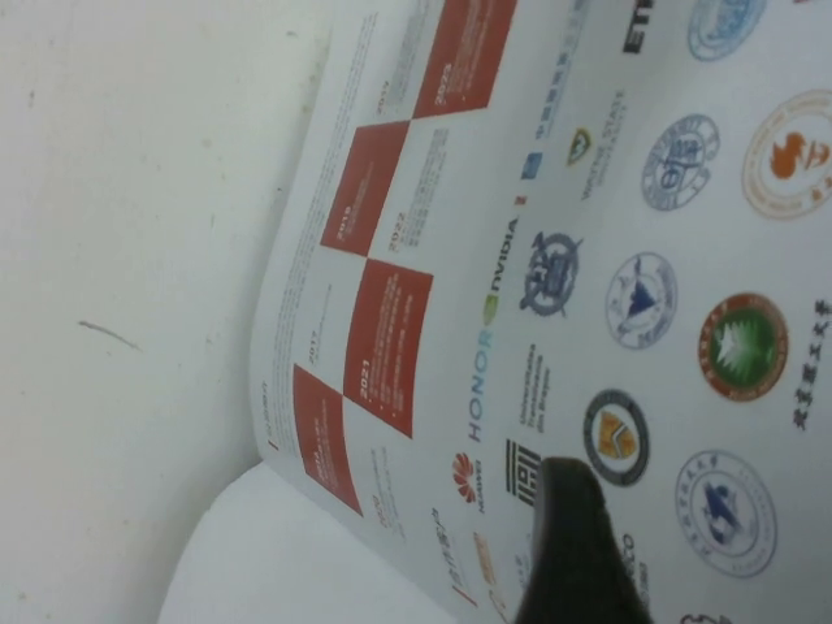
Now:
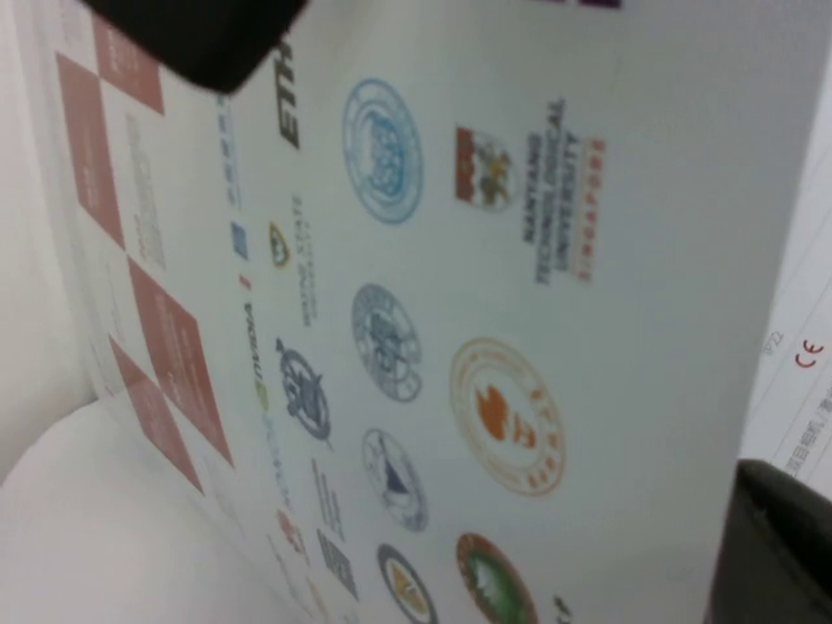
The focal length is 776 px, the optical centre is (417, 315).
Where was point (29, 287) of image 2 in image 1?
[177, 387]
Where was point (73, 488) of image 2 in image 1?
[261, 553]
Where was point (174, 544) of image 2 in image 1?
[352, 583]
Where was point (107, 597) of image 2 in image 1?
out of view
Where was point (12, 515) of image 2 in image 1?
[221, 590]
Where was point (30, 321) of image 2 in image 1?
[188, 416]
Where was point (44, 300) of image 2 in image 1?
[194, 394]
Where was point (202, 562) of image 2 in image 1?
[379, 594]
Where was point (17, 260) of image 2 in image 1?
[159, 367]
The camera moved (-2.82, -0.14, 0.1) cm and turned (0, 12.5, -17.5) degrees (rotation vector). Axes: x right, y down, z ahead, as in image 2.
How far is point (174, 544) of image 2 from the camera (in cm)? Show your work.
In image 1: (352, 583)
Lens distortion: small
Corrected for the turn = (352, 583) rotated by (0, -12.5, 17.5) degrees = (94, 537)
Disparity in x = 94 - 174 = -80 px
Pixels from centre = 94 - 417 = -323 px
Depth = (focal length * move right - pixels from centre * move ahead) / disparity = (776 * (-2.82) - (-323) * 0.1) / (-80) = (-2188.32 - (-32.3)) / (-80) = -2156.02 / (-80) = 27.0 cm
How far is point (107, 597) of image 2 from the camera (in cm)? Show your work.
In image 1: out of view, so can't triangulate
Depth by eye: about 26.3 cm
